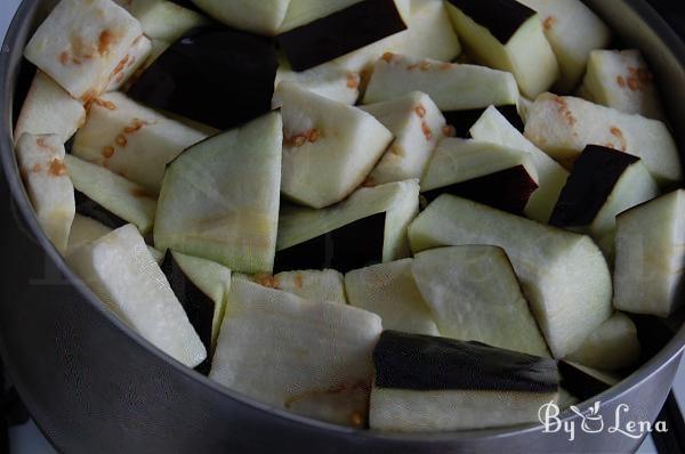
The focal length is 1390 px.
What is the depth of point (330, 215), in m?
0.36
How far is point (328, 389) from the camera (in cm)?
32.4
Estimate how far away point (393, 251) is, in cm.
36.3
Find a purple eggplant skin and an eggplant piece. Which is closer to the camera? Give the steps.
Purple eggplant skin: at (458, 365), depth ≈ 31.6 cm
Eggplant piece: at (532, 264), depth ≈ 35.0 cm
Comparison: 31.6 < 35.0
Closer to the camera: purple eggplant skin
